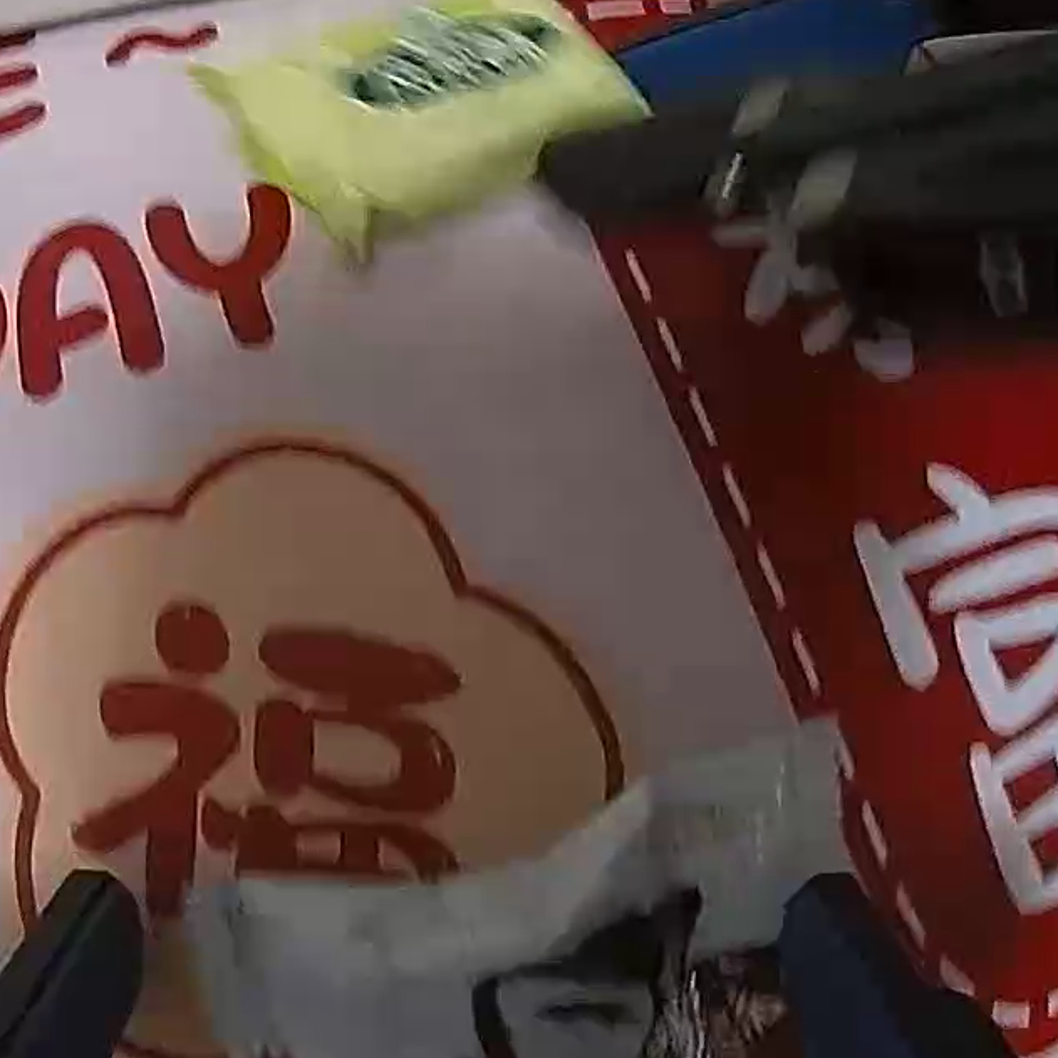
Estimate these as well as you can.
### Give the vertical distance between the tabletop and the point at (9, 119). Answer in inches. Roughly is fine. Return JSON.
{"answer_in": 0}

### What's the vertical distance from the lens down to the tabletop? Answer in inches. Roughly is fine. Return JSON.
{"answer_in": 5}

